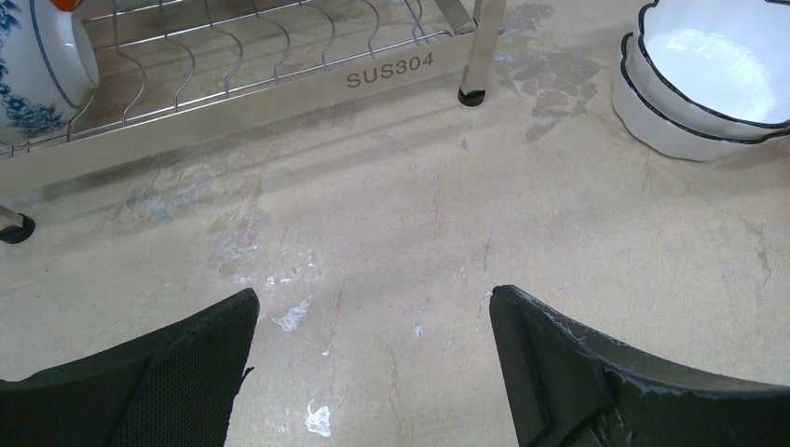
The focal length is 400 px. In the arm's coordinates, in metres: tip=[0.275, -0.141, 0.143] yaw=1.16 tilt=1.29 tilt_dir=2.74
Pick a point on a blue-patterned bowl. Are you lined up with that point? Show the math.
Blue-patterned bowl: at (47, 60)
Spot straight below the gripper: (391, 353)
Gap right in the picture ≈ -0.212 m
Gap up in the picture ≈ 0.158 m
Picture right, in the arm's axes = (cos(yaw), sin(yaw)) = (cos(1.16), sin(1.16)) = (0.399, 0.917)
Picture up, in the arm's axes = (-sin(yaw), cos(yaw)) = (-0.917, 0.399)
Move = gap right × picture right + gap up × picture up = -0.212 × (0.399, 0.917) + 0.158 × (-0.917, 0.399) = (-0.229, -0.131) m
Target = tip + move = (0.275, -0.141) + (-0.229, -0.131) = (0.046, -0.272) m
Distance to move = √((-0.229)² + (-0.131)²) = 0.264 m
Lined up (within 0.02 m)? 0.264 ≥ 0.02, so no
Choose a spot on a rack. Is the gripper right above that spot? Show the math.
Rack: at (204, 60)
Spot straight below the gripper: (391, 353)
Gap right in the picture ≈ -0.181 m
Gap up in the picture ≈ 0.266 m
Picture right, in the arm's axes = (cos(yaw), sin(yaw)) = (cos(1.16), sin(1.16)) = (0.399, 0.917)
Picture up, in the arm's axes = (-sin(yaw), cos(yaw)) = (-0.917, 0.399)
Move = gap right × picture right + gap up × picture up = -0.181 × (0.399, 0.917) + 0.266 × (-0.917, 0.399) = (-0.316, -0.060) m
Target = tip + move = (0.275, -0.141) + (-0.316, -0.060) = (-0.041, -0.201) m
Distance to move = √((-0.316)² + (-0.060)²) = 0.322 m
Lined up (within 0.02 m)? 0.322 ≥ 0.02, so no
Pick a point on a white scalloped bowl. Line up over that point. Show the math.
White scalloped bowl: at (709, 64)
Spot straight below the gripper: (391, 353)
Gap right in the picture ≈ 0.261 m
Gap up in the picture ≈ 0.224 m
Picture right, in the arm's axes = (cos(yaw), sin(yaw)) = (cos(1.16), sin(1.16)) = (0.399, 0.917)
Picture up, in the arm's axes = (-sin(yaw), cos(yaw)) = (-0.917, 0.399)
Move = gap right × picture right + gap up × picture up = 0.261 × (0.399, 0.917) + 0.224 × (-0.917, 0.399) = (-0.101, 0.329) m
Target = tip + move = (0.275, -0.141) + (-0.101, 0.329) = (0.174, 0.188) m
Distance to move = √((-0.101)² + 0.329²) = 0.344 m
Lined up before the move (within 0.02 m)? 0.344 ≥ 0.02, so no
